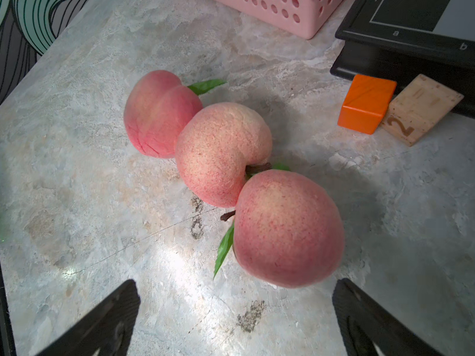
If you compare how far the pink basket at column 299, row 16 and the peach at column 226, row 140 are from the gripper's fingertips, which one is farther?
pink basket
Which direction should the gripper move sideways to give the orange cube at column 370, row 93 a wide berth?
left
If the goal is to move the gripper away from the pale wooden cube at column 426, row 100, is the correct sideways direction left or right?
left
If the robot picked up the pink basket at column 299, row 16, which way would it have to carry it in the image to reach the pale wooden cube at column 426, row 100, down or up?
down
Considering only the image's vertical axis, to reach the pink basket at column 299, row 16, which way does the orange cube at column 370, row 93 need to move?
up
